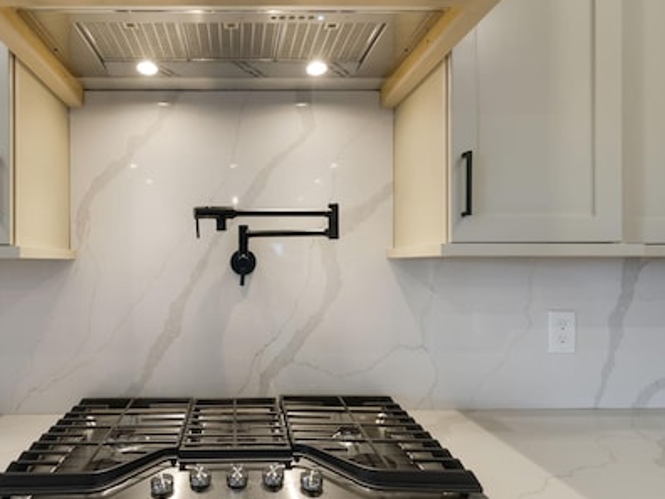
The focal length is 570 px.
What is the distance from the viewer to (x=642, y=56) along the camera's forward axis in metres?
1.37

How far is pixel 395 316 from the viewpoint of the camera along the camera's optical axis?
1.58m

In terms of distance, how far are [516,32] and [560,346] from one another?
33.0 inches

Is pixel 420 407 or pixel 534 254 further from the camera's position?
pixel 420 407

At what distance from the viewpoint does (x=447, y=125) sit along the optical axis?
4.10 ft

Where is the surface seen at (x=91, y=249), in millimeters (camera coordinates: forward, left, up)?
(1451, 647, 1)

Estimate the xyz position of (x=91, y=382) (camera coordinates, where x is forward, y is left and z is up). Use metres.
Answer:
(1.44, 0.65, -0.36)

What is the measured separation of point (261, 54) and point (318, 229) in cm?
47

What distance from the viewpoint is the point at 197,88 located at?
4.92 feet

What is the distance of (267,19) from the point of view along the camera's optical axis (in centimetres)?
109

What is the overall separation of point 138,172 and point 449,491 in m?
1.07

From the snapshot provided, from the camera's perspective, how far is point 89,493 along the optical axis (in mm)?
864

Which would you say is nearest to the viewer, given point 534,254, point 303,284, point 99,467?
point 99,467

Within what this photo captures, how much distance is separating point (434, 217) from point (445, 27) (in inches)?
15.4

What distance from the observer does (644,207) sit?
4.51ft

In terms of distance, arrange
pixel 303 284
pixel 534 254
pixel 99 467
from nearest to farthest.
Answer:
1. pixel 99 467
2. pixel 534 254
3. pixel 303 284

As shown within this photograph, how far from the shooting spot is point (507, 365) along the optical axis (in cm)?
162

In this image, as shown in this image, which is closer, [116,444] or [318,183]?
[116,444]

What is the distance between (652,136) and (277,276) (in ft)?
3.02

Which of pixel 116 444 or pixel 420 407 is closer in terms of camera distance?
pixel 116 444

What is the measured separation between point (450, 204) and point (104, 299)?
35.8 inches

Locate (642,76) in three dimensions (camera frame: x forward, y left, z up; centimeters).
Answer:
(137, -67, 38)

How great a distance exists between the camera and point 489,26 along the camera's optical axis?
1.27m
